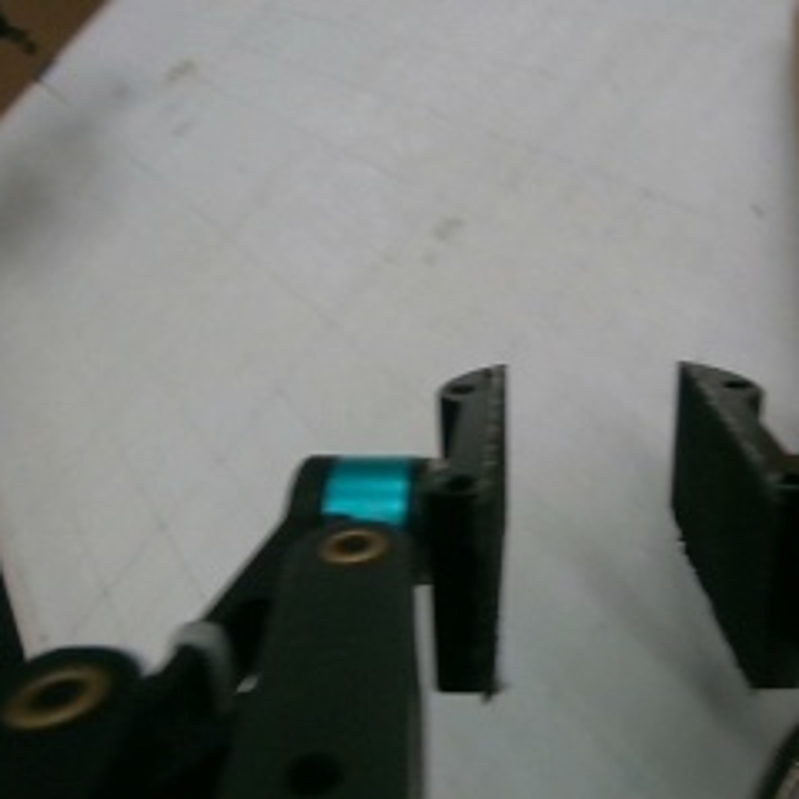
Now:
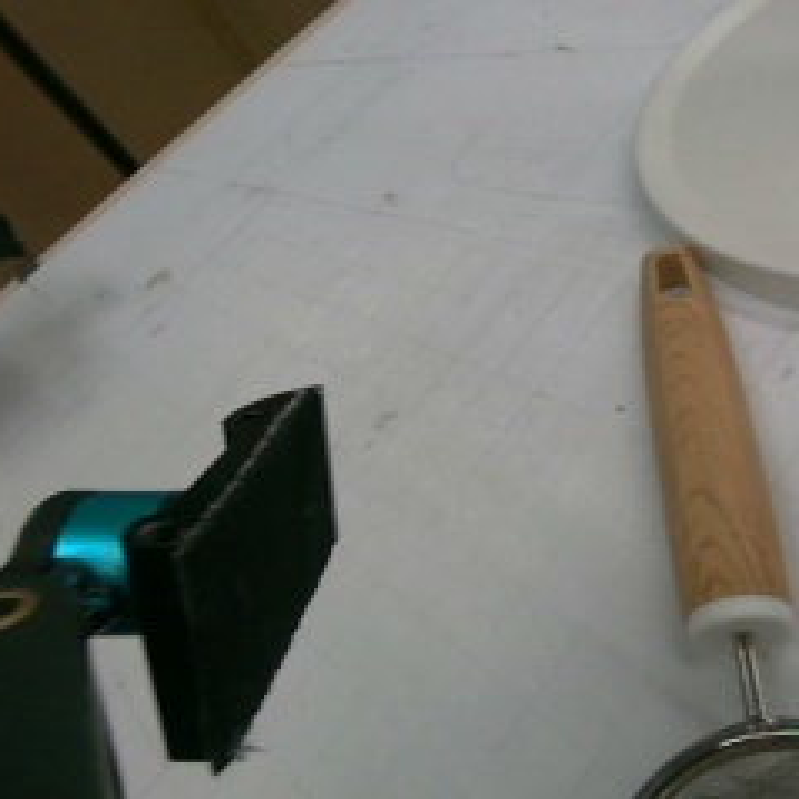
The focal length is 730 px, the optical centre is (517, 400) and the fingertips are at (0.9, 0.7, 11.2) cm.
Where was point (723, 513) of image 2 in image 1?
out of view
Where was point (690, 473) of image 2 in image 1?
out of view
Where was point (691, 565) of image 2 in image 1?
out of view
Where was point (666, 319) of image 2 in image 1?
out of view
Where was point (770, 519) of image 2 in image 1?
out of view
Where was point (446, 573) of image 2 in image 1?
[530, 416]
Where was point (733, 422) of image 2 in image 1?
out of view
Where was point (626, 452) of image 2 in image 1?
[768, 268]
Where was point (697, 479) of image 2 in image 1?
out of view
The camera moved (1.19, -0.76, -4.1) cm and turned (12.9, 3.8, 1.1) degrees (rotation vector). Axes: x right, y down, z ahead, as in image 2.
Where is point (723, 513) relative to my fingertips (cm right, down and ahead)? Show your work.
In image 1: out of view, so can't triangulate
Estimated depth: about 14.9 cm
Right of the camera = (x - centre x) * depth / focal length = (723 - 517) * 14.9 / 730 = 4.2 cm
Down from the camera = (y - centre y) * depth / focal length = (513 - 400) * 14.9 / 730 = 2.3 cm
From the fingertips = (right, down, depth) - fingertips = (4.2, 2.3, 14.9) - (0.9, 0.7, 11.2) = (3.3, 1.6, 3.7) cm
Between the fingers? no
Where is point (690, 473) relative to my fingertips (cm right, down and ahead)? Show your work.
In image 1: out of view, so can't triangulate
Estimated depth: about 15.9 cm
Right of the camera = (x - centre x) * depth / focal length = (690 - 517) * 15.9 / 730 = 3.8 cm
Down from the camera = (y - centre y) * depth / focal length = (473 - 400) * 15.9 / 730 = 1.6 cm
From the fingertips = (right, down, depth) - fingertips = (3.8, 1.6, 15.9) - (0.9, 0.7, 11.2) = (2.9, 0.9, 4.7) cm
Between the fingers? no
